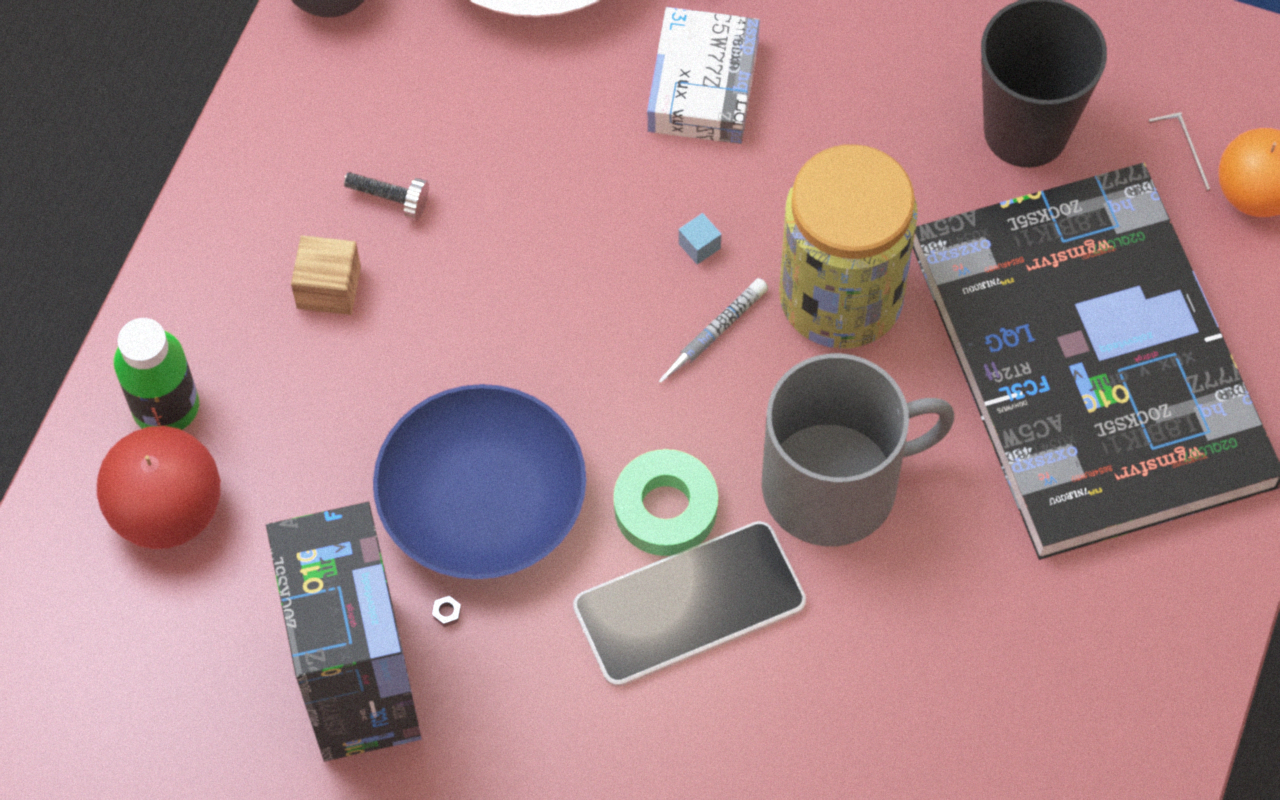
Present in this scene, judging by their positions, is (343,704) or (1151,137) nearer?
(343,704)

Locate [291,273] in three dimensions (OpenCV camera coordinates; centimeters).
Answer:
(-23.9, -8.7, 196.6)

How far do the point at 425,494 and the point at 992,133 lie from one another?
46.5 cm

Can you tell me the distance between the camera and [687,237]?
1952mm

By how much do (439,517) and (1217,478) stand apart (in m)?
0.509

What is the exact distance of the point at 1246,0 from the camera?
2.522m

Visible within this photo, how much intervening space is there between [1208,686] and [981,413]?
9.27 inches

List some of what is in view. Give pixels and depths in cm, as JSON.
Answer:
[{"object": "cup", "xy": [1038, 68], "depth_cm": 199.2}, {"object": "box", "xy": [703, 75], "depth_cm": 199.8}]

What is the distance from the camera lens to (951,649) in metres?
1.843

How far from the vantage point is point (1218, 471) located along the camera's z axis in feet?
6.138

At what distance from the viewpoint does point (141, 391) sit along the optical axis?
6.079ft

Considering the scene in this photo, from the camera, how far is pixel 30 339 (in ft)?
9.770

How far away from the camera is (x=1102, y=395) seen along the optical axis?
74.62 inches

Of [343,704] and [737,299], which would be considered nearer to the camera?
[343,704]

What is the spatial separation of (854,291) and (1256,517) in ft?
1.000

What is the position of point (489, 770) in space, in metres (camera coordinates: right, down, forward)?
(-0.095, 0.234, 1.810)

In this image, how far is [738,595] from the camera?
1.852 meters
